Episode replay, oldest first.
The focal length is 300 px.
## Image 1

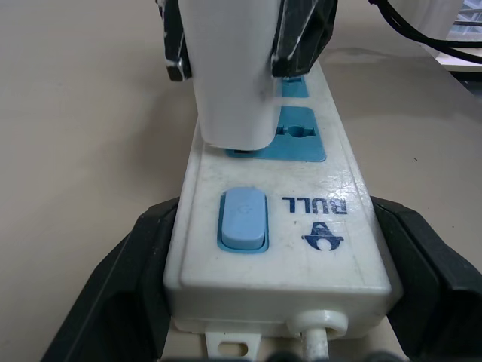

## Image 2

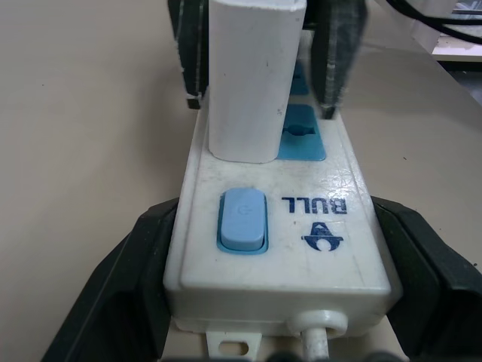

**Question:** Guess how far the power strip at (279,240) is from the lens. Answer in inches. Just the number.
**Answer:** 3.1

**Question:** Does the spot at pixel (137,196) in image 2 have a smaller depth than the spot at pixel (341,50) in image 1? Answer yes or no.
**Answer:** Yes

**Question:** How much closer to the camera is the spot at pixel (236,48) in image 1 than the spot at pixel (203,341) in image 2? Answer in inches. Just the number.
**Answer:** 0.8

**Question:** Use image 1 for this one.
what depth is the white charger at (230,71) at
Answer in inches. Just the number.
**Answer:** 2.9

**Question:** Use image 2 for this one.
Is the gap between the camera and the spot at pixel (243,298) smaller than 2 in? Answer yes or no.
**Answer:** No

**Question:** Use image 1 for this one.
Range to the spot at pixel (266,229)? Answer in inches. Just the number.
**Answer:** 3.2

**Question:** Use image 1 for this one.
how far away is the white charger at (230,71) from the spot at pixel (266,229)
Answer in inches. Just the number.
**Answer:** 1.6

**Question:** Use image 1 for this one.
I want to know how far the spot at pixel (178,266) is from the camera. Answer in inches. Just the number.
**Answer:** 2.8

